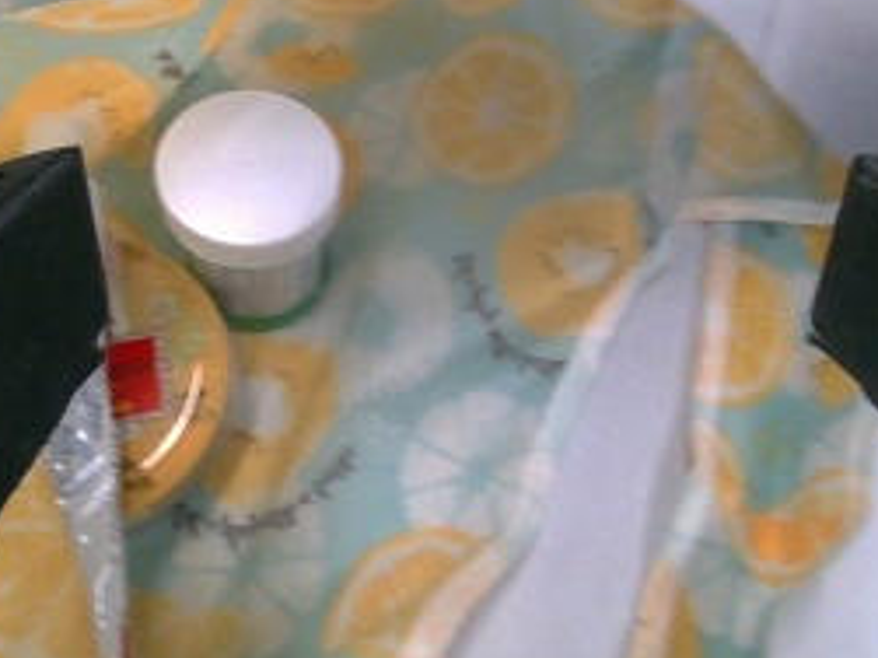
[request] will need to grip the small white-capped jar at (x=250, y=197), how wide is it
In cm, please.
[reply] 3.9
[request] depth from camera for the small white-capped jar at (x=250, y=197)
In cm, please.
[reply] 17.4
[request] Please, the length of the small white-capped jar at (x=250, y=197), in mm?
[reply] 60
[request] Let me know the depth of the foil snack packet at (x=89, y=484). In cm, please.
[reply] 15.0
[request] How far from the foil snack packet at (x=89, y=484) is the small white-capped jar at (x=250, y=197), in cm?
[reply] 6.9
